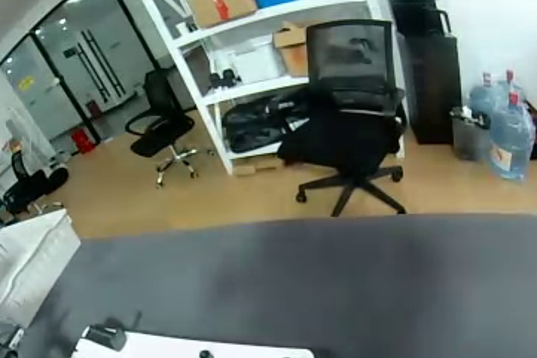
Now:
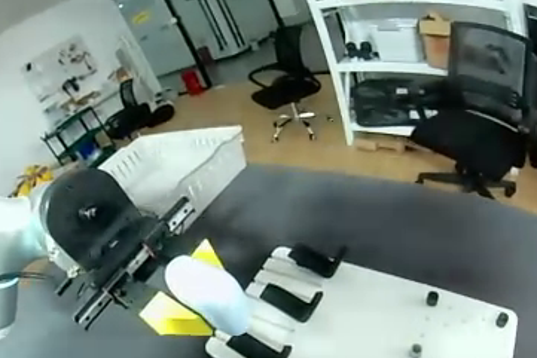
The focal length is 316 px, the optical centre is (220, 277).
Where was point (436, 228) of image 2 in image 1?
[229, 272]
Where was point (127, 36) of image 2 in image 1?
[15, 104]
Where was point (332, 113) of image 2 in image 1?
[210, 146]
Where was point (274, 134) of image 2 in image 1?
[158, 180]
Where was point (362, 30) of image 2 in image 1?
[224, 57]
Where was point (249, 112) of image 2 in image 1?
[134, 162]
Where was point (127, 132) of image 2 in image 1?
[24, 206]
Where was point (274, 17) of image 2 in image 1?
[149, 60]
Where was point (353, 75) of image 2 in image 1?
[221, 104]
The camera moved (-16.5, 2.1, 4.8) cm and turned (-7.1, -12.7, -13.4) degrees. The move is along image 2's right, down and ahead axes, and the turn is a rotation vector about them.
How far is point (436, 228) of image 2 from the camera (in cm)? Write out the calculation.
Match in image 1: (229, 272)
Lens distortion: too large to triangulate
Estimated depth ≈ 31.7 cm
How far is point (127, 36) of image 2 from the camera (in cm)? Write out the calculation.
Match in image 1: (15, 104)
Lens distortion: too large to triangulate
Estimated depth ≈ 369.1 cm
